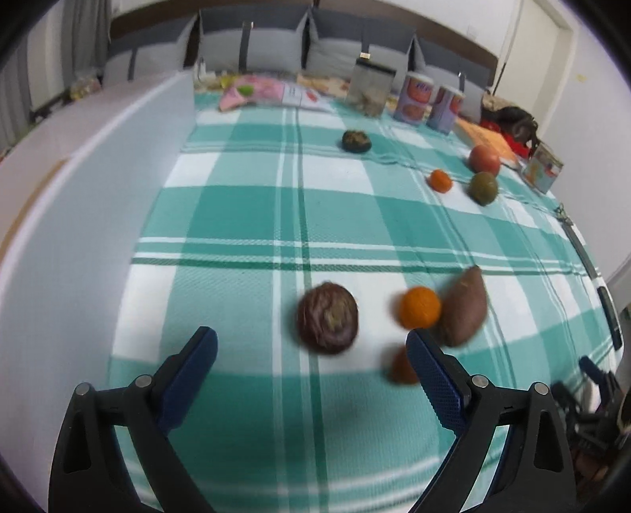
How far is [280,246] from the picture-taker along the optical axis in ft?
0.63

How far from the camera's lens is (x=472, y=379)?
0.213 feet

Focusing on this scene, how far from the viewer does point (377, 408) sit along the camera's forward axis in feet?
0.41

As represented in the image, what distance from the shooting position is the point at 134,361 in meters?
0.12

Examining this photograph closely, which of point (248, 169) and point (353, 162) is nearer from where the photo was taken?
point (248, 169)

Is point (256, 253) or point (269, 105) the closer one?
point (256, 253)

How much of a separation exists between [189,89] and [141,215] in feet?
0.69

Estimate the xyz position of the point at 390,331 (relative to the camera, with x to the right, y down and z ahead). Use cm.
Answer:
(5.2, 5.2, 16.0)

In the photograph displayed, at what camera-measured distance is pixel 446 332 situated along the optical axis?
140mm

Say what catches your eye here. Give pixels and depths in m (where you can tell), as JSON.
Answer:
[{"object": "green fruit", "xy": [483, 188], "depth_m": 0.277}, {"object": "dark purple round fruit", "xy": [328, 323], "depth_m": 0.136}, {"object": "red apple", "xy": [484, 159], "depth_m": 0.339}, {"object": "brown sweet potato", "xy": [463, 312], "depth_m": 0.140}, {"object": "white board", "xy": [76, 205]}]

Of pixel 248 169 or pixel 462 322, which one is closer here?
pixel 462 322

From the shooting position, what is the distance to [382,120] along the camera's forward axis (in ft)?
1.42

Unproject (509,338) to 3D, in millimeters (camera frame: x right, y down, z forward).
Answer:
(181, 75, 166)

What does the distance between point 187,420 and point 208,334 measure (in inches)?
2.51

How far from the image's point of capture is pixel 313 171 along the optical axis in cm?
26.5

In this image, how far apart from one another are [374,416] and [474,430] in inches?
3.71

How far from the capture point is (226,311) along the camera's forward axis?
15.1 cm

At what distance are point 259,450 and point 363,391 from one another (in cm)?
7.2
